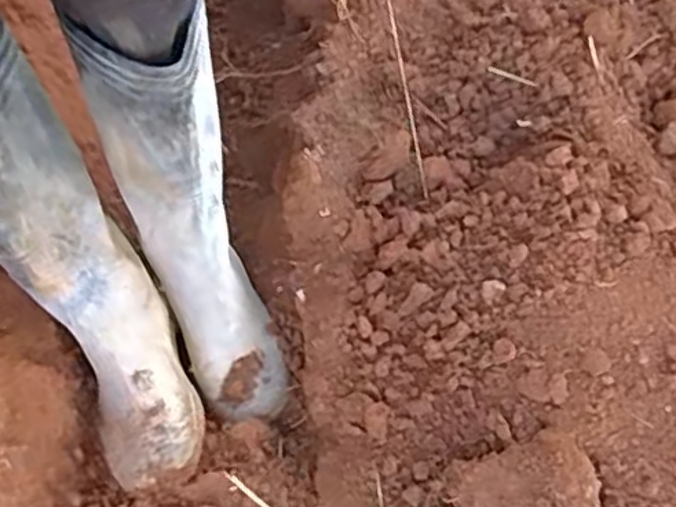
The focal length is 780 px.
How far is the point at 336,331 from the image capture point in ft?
2.350

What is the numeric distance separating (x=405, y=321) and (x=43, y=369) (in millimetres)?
325

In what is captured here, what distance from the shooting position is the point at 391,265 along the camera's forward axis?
2.392 feet

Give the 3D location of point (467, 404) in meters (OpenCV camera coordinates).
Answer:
(0.109, 0.127, 0.632)

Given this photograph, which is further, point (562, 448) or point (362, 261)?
point (362, 261)

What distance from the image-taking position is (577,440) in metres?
0.578

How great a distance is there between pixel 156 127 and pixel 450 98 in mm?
340

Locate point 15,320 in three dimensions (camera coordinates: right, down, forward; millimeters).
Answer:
(-289, 65, 751)

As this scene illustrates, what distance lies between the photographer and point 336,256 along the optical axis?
0.766 meters

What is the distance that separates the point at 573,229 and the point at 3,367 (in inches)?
19.59

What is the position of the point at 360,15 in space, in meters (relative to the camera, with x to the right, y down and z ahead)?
(0.030, -0.261, 0.894)

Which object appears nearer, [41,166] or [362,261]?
[41,166]

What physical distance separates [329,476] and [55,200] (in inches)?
12.76

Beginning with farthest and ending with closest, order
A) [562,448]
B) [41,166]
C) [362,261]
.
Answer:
[362,261]
[41,166]
[562,448]

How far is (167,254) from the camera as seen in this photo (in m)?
0.754

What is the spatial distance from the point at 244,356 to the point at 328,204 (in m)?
0.173

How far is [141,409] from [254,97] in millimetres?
427

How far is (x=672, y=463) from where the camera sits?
21.97 inches

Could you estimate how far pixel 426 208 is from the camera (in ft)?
2.509

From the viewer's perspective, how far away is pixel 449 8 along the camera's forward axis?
0.911 m

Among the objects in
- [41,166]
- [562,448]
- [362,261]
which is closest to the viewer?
[562,448]

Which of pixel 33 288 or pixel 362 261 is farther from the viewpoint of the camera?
pixel 362 261

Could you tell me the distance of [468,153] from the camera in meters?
0.808
